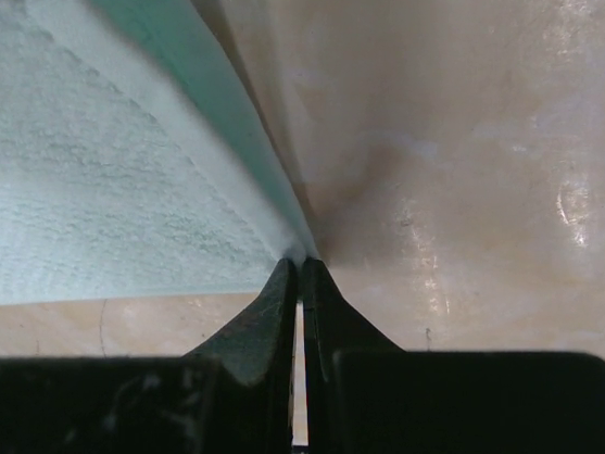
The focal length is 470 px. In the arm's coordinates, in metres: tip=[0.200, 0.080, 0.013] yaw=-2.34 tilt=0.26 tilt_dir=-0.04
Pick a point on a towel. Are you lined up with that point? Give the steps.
Towel: at (72, 177)
Spot straight below the gripper: (308, 254)
Gap right in the picture ≈ -0.073 m
Gap up in the picture ≈ 0.025 m
Picture right, in the arm's axes = (cos(yaw), sin(yaw)) = (cos(-2.34), sin(-2.34)) = (-0.696, -0.718)
Picture up, in the arm's axes = (-sin(yaw), cos(yaw)) = (0.718, -0.696)
Move = gap right × picture right + gap up × picture up = -0.073 × (-0.696, -0.718) + 0.025 × (0.718, -0.696) = (0.069, 0.035) m
Target = tip + move = (0.200, 0.080) + (0.069, 0.035) = (0.269, 0.115) m
Length of the move = √(0.069² + 0.035²) = 0.077 m
Lined up (within 0.02 m)? 0.077 ≥ 0.02, so no
